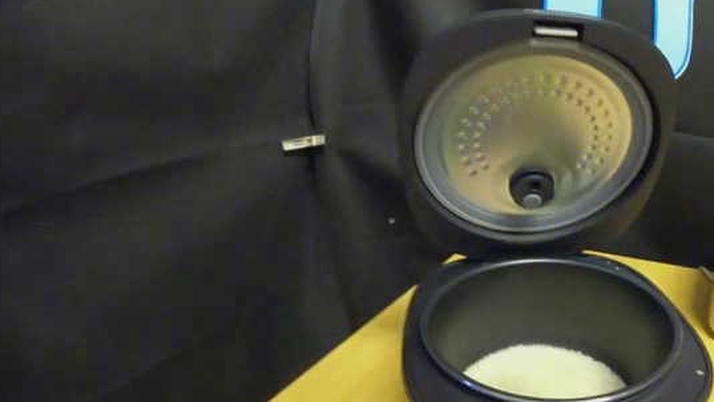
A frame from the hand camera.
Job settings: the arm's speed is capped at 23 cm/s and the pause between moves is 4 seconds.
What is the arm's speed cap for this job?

The arm's speed is capped at 23 cm/s.

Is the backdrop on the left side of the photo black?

Yes, it's black

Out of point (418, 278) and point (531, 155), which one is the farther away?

point (418, 278)

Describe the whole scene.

A dark rice cooker stands open on a yellowish surface, with some white rice in the bottom of its pot. Behind it hangs black fabric with a small pale clip or tag on it, and part of a light blue and white design shows at the top right.

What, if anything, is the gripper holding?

Nothing that can be seen

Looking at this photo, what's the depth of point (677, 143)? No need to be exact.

about 59 centimeters

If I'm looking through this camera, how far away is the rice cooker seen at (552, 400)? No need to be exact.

about 21 centimeters

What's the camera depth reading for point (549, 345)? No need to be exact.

about 38 centimeters

